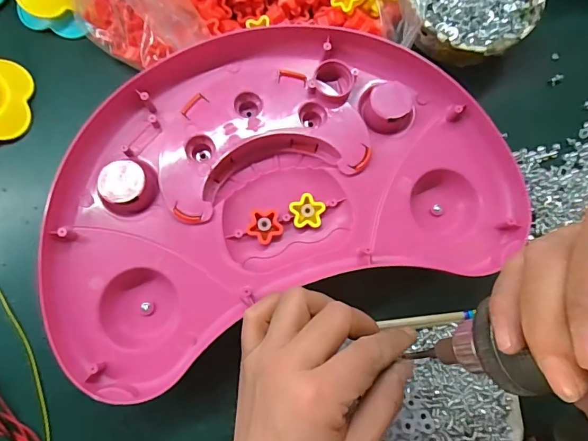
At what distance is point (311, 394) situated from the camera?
21.2cm

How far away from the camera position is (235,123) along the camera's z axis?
32.0cm

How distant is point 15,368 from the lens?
311mm

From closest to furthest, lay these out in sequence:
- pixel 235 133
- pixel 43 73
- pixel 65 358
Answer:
pixel 65 358
pixel 235 133
pixel 43 73

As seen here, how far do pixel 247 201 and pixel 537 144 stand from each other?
0.849 feet

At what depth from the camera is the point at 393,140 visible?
1.081 ft

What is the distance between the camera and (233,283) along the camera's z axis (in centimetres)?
30.1

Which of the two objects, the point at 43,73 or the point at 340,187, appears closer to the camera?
the point at 340,187

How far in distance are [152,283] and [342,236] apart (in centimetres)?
14.6

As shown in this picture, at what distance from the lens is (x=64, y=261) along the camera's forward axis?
0.291 m

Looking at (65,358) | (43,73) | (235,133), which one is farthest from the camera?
(43,73)

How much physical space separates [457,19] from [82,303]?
1.199ft

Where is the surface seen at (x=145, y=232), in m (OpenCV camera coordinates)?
(-0.108, 0.009, 0.307)

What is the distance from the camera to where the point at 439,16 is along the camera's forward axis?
0.352 metres

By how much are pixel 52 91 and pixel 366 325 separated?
12.42 inches

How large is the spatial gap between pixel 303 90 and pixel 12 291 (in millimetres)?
272

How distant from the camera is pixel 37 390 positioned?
1.022ft

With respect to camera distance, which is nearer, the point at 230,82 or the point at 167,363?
the point at 167,363

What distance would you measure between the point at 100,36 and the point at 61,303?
21.0 cm

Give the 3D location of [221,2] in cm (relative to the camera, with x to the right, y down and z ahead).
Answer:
(-6.0, -18.0, 35.0)

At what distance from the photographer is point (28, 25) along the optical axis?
361mm

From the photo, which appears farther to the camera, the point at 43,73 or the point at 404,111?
the point at 43,73

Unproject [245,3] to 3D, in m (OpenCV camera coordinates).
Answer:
(-0.042, -0.186, 0.362)
